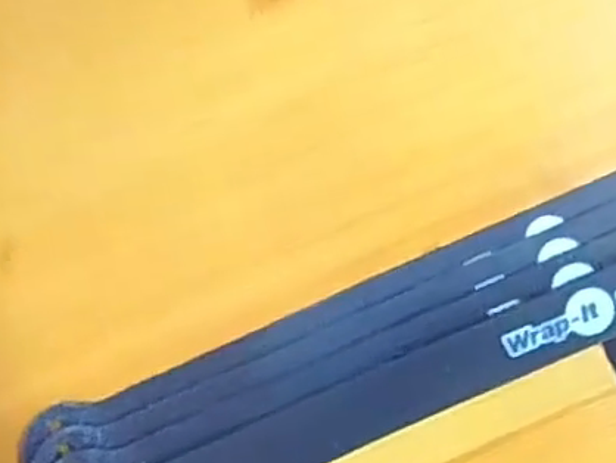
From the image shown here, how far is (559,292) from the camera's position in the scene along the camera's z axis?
0.231m

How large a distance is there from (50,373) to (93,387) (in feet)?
0.042

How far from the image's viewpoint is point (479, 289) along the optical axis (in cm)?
23.7

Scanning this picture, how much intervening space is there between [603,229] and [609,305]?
0.021 metres

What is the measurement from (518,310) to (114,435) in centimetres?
11.7

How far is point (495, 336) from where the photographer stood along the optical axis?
0.235m

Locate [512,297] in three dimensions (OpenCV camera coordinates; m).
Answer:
(0.055, 0.018, 0.234)

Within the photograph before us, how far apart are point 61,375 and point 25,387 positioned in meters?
0.011

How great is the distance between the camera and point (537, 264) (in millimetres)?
234

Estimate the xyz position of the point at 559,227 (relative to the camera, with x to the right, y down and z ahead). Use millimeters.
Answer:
(68, -1, 234)

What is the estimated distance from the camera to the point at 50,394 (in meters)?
0.253

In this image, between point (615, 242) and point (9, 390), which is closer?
point (615, 242)

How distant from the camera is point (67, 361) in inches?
9.93

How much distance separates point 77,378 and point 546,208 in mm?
141

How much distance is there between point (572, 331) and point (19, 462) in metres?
0.159

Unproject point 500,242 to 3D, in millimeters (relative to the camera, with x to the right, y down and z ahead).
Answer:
(53, 3, 238)

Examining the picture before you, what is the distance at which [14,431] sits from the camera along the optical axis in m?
0.253

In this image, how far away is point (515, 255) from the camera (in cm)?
23.6

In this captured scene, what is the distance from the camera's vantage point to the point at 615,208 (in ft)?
0.761
